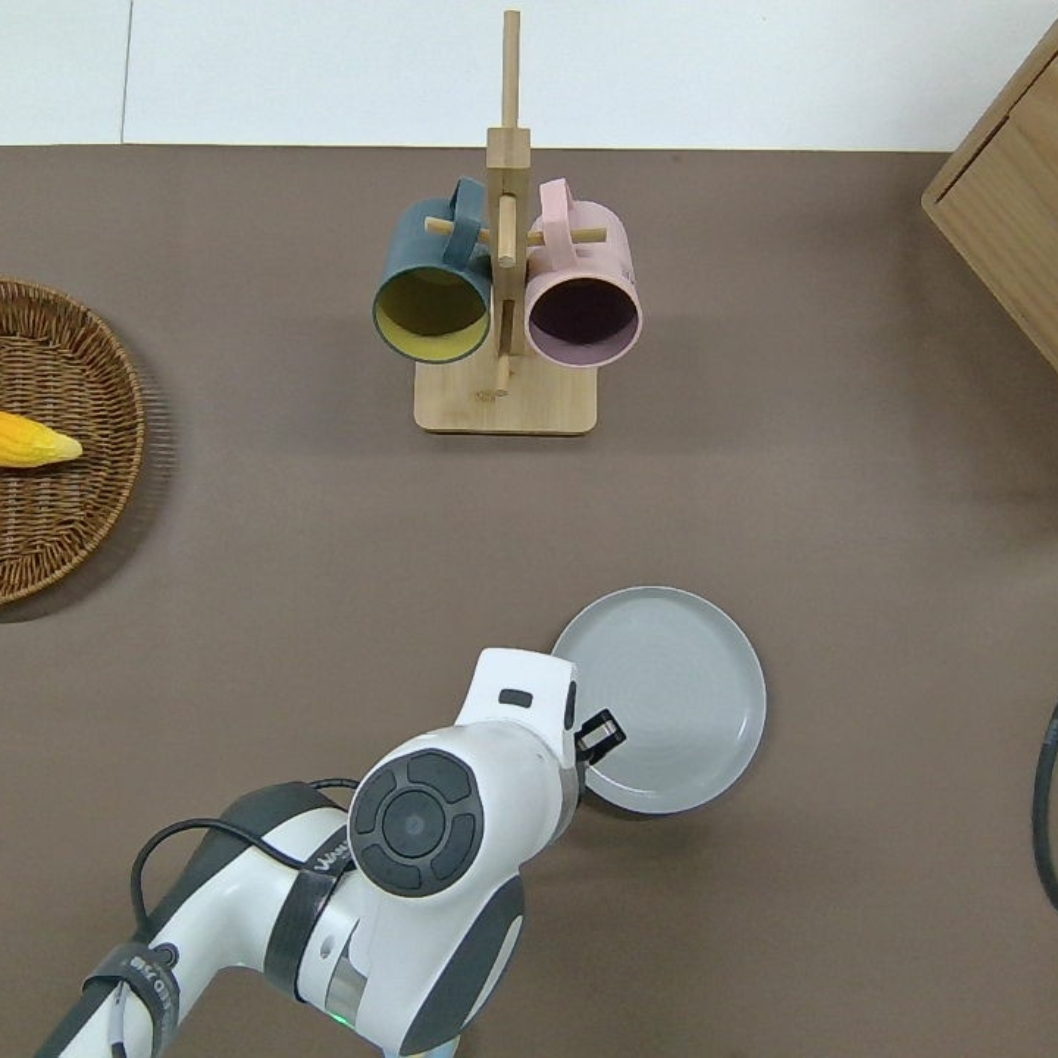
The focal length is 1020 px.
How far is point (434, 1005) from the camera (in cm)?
52.2
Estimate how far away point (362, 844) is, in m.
0.503
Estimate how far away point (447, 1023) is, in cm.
52.8
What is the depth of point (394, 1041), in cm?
52.7
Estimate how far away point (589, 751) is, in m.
0.729
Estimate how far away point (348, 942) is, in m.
0.530
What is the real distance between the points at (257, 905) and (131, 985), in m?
0.076
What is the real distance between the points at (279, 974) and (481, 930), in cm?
11.6
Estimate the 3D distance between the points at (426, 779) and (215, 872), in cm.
13.9
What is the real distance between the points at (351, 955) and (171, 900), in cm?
9.9
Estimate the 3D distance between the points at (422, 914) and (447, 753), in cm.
7.8
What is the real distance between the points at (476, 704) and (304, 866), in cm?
14.8
